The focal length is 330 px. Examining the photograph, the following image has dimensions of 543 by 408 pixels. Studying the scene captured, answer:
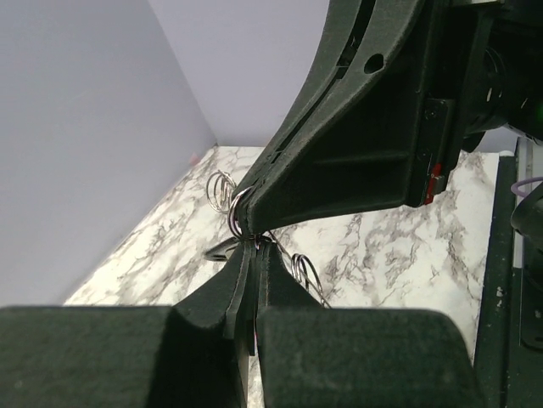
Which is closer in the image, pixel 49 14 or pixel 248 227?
pixel 248 227

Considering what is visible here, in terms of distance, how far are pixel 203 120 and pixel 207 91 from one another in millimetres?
96

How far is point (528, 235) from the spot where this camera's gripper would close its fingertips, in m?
0.343

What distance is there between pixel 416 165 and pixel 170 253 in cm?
60.6

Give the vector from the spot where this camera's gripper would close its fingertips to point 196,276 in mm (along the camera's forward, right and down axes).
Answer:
(458, -136, 106)

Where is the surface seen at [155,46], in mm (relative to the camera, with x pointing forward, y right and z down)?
(788, -284, -386)

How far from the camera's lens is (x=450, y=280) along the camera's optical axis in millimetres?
454

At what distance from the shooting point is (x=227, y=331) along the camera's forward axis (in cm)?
7.0

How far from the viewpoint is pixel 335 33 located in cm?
14.8

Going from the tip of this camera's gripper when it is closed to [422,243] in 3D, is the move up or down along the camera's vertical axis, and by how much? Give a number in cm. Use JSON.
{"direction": "down", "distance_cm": 3.6}

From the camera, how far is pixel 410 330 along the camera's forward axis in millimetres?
33

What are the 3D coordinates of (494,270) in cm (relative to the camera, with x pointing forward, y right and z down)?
(44.8, 29.9, 8.5)

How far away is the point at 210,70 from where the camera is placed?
82.3cm

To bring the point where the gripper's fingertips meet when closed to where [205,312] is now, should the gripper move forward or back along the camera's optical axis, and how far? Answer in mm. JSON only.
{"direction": "back", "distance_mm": 74}

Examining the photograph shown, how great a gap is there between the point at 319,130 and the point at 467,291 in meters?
0.412

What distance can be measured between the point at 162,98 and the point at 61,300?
511 mm

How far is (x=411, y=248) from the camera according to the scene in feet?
1.677

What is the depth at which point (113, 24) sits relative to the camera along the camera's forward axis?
2.286 ft

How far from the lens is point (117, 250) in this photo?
747 mm

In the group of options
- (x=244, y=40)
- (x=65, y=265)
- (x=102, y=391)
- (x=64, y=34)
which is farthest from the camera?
(x=244, y=40)

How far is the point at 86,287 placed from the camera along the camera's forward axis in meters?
0.684

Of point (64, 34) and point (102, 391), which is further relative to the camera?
point (64, 34)

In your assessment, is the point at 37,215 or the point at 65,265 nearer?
the point at 37,215

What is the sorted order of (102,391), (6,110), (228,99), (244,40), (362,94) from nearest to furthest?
(102,391), (362,94), (6,110), (244,40), (228,99)

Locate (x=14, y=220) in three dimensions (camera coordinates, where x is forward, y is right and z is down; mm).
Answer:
(593, -468, 22)

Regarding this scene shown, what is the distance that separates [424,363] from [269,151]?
11.6 centimetres

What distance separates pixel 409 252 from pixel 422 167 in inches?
15.41
